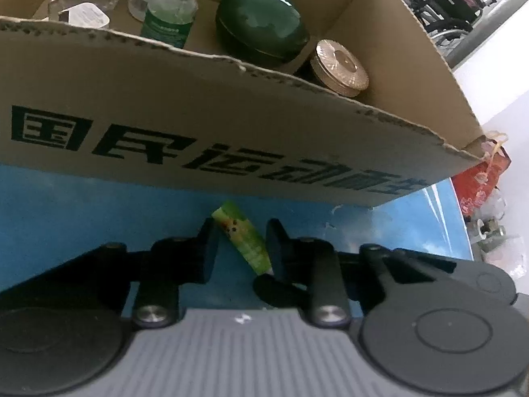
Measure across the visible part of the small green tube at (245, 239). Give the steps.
Actual size ≈ 1.6 cm
Opposite edges: (235, 248), (257, 230)
Apparent size = √((257 - 235)² + (248 - 230)²) = 28 px
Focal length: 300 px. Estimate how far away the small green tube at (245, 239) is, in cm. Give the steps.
Depth = focal length · actual size / apparent size = 300 · 1.6 / 28 = 17.1 cm
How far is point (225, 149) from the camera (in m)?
0.13
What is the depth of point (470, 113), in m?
0.16
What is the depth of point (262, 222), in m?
0.19
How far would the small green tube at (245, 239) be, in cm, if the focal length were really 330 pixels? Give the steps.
Depth = focal length · actual size / apparent size = 330 · 1.6 / 28 = 18.9 cm
